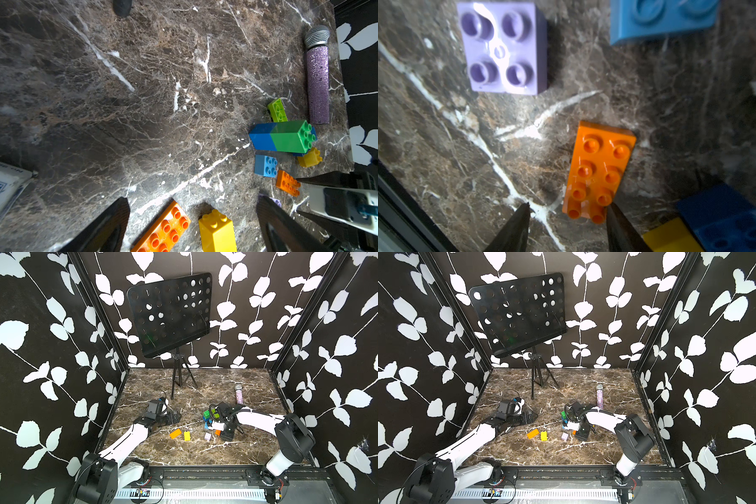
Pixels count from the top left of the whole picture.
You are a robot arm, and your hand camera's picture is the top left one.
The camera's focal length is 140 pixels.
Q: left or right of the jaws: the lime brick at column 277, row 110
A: right
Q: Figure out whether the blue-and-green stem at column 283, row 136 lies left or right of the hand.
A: right
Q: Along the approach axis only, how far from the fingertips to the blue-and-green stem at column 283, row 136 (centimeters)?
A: about 11.1 cm
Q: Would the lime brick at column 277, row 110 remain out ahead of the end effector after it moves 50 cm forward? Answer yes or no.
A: no
